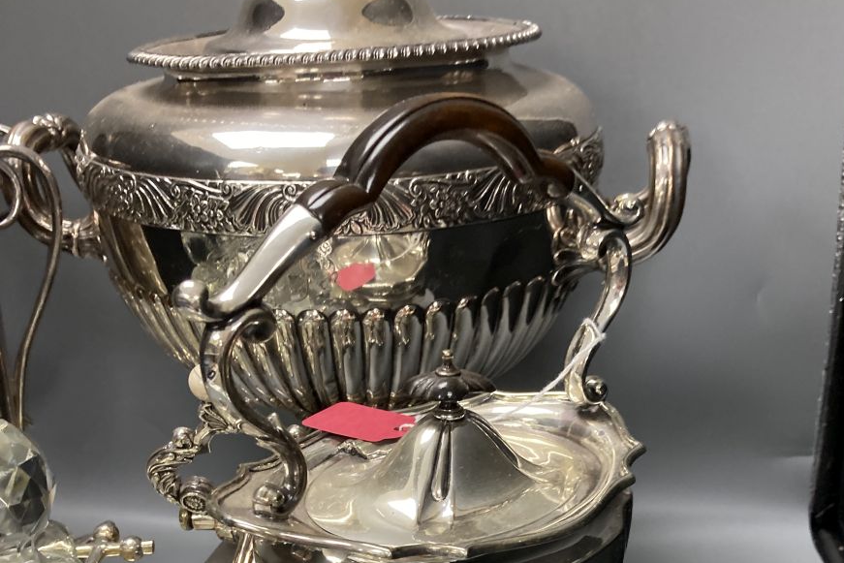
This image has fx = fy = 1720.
What's the camera's distance to the red price tag located at (360, 422)? Use centimeters.
Answer:
approximately 62.8 cm
i need the depth for pixel (199, 232)
Use centimeters.
Answer:
approximately 71.6 cm
Estimate how far from the lens pixel (212, 119) is. Use centimeters.
Answer:
approximately 71.4 cm
How far from the camera would you say pixel (349, 287) is? Use centimeters.
Answer:
approximately 71.6 cm
Give the depth of pixel (588, 233) relative to the camera. Use centimeters.
Answer:
approximately 63.9 cm
